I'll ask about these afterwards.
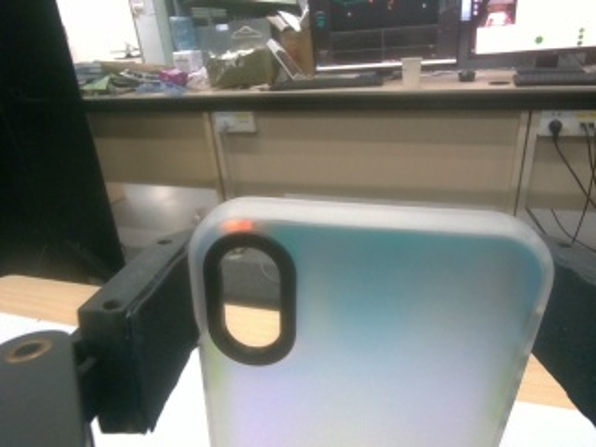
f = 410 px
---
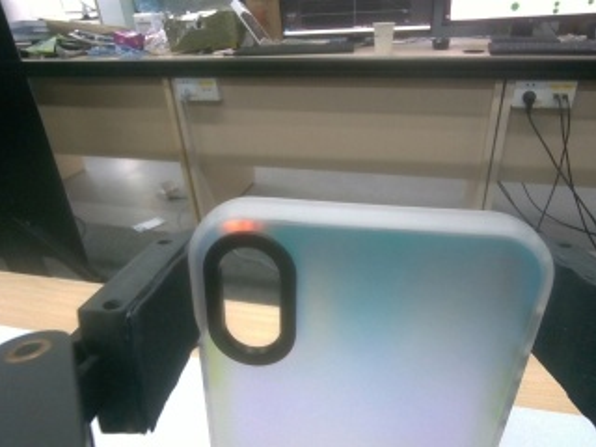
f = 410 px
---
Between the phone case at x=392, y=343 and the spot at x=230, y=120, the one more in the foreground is the phone case at x=392, y=343.
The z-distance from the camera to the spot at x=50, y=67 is 1125mm.
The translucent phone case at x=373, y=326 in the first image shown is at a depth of 80mm.
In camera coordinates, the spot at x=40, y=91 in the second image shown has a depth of 1747mm.
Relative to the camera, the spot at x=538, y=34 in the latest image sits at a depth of 1482mm.
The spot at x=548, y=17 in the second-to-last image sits 1468mm from the camera.
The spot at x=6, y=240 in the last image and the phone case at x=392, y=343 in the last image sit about 1685mm from each other.
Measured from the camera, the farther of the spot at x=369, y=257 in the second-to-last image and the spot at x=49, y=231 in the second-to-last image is the spot at x=49, y=231 in the second-to-last image.
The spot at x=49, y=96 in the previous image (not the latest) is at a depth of 1274mm.
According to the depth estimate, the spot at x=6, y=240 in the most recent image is 1428mm from the camera.
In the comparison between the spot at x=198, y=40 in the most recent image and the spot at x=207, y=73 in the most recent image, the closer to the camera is the spot at x=207, y=73 in the most recent image.
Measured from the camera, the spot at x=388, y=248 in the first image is 73mm away.
